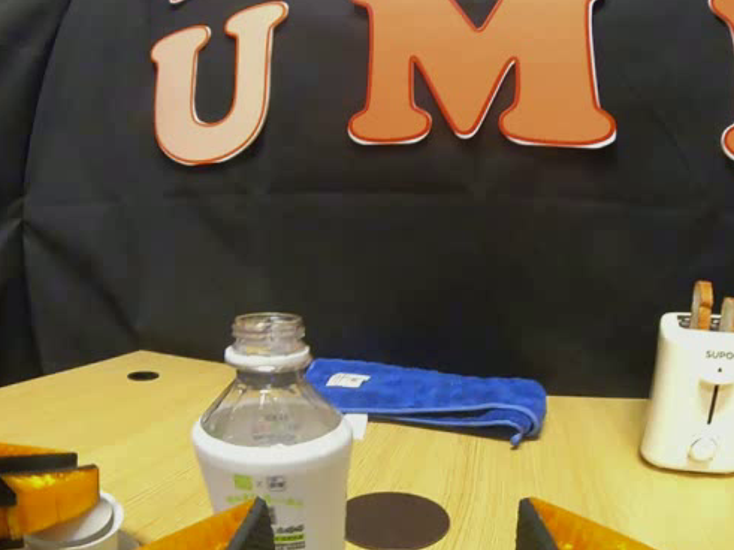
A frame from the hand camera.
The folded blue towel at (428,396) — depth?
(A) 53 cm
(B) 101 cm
(A) 53 cm
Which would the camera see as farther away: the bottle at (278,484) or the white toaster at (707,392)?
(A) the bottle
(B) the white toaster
(B) the white toaster
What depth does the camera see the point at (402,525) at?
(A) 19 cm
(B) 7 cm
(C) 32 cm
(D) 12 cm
(C) 32 cm
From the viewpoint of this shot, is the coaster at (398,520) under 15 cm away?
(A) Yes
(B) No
(B) No
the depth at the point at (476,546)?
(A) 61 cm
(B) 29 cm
(B) 29 cm
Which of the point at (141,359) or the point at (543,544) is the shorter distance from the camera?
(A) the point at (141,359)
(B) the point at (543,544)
(B) the point at (543,544)
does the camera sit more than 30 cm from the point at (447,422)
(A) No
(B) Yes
(B) Yes
